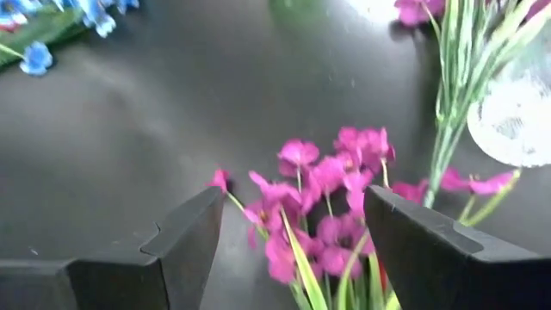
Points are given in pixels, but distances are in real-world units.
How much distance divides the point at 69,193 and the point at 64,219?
0.02 meters

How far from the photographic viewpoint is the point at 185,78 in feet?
0.90

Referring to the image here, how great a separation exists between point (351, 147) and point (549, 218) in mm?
132

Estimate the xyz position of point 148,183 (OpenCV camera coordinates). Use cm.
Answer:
(-10.8, 2.7, 24.0)

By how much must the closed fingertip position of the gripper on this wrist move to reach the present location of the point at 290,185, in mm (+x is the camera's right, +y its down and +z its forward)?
(2, 7, 107)

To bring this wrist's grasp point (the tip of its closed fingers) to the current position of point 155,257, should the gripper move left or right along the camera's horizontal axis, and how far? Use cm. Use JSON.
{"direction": "left", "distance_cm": 3.5}

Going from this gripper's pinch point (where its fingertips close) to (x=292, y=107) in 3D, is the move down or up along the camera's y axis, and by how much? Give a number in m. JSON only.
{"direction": "up", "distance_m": 0.057}

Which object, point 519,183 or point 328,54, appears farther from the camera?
point 328,54

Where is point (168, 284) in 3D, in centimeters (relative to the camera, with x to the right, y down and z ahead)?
(-2.3, 2.9, 6.1)

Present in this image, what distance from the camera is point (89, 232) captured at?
0.766 ft

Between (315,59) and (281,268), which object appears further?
(315,59)

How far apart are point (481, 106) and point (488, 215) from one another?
80mm

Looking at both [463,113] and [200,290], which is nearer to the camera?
[200,290]

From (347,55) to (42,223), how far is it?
0.31 metres

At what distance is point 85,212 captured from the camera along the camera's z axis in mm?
241

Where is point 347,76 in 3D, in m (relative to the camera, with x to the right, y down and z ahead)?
(0.064, -0.066, 0.243)

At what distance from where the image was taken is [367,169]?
0.19m

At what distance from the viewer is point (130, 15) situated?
32.5 centimetres

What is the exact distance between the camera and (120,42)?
1.020ft

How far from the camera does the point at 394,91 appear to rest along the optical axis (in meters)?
0.23

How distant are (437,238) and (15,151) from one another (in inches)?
14.69

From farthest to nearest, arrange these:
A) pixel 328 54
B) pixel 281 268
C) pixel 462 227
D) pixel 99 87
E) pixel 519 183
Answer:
pixel 99 87
pixel 328 54
pixel 519 183
pixel 281 268
pixel 462 227

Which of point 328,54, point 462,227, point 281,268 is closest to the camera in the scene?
point 462,227

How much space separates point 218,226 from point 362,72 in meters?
0.20

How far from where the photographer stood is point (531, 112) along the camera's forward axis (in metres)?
0.19

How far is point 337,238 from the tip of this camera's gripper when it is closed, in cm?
6.9

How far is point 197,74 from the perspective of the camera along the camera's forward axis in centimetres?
27.3
